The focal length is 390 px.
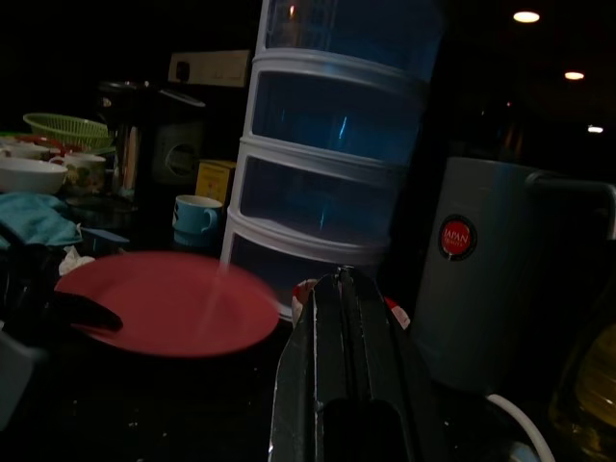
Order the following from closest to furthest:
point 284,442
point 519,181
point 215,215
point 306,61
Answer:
point 284,442
point 519,181
point 306,61
point 215,215

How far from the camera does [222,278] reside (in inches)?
19.14

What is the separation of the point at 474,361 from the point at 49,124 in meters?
1.069

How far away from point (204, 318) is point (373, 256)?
0.212 metres

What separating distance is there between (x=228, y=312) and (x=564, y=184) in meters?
0.341

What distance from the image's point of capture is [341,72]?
426 millimetres

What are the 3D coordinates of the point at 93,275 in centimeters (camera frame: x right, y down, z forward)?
(-23.2, 5.9, 41.2)

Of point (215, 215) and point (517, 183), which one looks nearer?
point (517, 183)

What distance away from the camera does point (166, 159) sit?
0.749 metres

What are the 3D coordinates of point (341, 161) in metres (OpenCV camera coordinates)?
(0.033, -0.066, 0.438)

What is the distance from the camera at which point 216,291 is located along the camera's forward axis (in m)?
0.458

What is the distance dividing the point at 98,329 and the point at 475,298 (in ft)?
1.158

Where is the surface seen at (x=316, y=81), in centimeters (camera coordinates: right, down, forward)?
(0.5, -16.0, 45.0)

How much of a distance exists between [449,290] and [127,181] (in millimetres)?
607

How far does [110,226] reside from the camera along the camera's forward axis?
0.670m

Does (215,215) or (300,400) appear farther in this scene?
(215,215)

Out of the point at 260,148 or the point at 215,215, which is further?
the point at 215,215

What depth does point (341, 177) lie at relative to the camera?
1.444 feet

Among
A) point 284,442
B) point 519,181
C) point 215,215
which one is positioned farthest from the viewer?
point 215,215

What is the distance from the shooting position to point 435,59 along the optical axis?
1.676 feet

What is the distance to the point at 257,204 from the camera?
52.2 centimetres

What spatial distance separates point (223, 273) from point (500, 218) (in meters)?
0.323

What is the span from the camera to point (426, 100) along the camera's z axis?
492 mm
